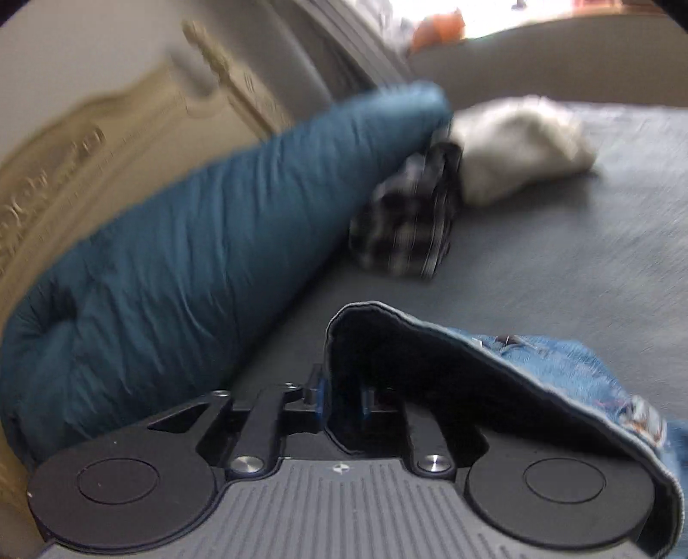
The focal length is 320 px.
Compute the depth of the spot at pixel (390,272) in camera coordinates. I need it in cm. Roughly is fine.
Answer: about 48 cm
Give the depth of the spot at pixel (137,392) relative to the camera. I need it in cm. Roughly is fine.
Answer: about 42 cm
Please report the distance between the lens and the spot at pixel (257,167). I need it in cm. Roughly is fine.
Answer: about 58 cm
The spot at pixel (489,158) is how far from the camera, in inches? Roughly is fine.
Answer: about 16 in
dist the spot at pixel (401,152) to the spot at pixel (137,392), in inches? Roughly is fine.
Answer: about 25 in
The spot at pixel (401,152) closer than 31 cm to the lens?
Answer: no
